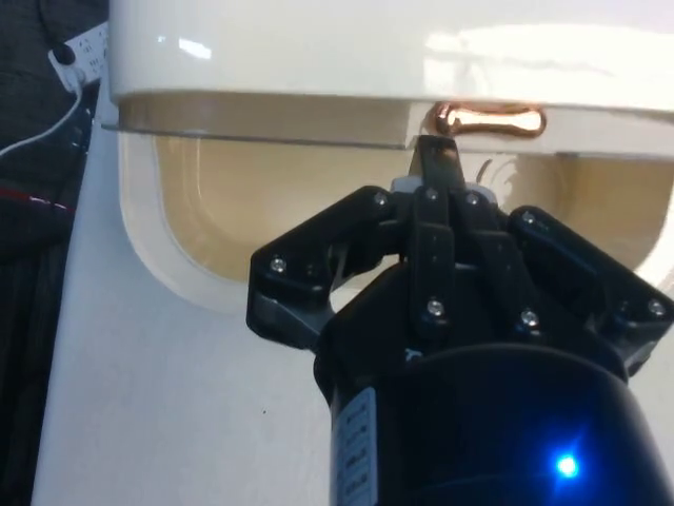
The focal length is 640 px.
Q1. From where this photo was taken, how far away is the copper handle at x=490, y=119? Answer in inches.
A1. Maybe 9.6in.

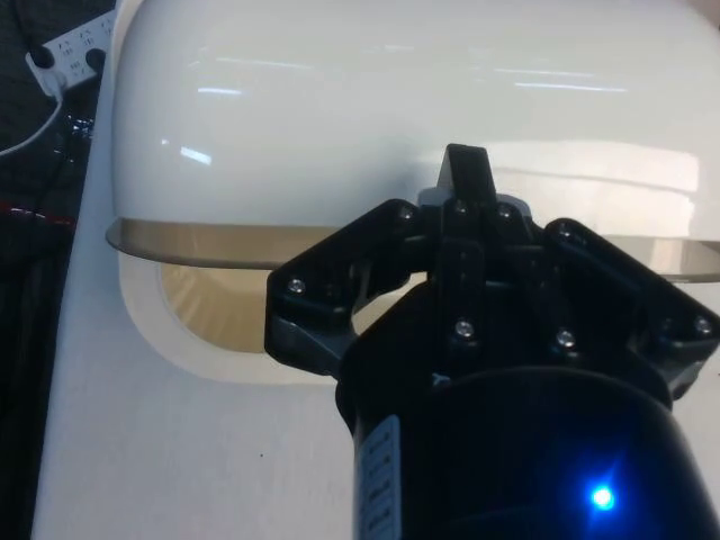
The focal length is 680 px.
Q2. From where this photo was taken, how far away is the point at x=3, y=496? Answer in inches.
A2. Maybe 52.5in.

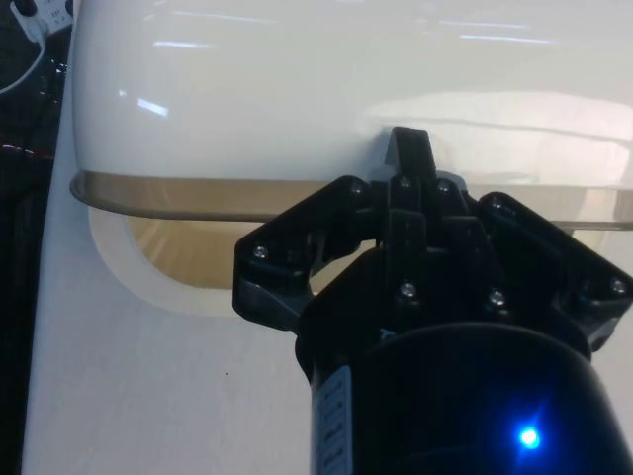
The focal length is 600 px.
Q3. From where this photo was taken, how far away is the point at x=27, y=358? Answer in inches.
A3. Maybe 51.4in.

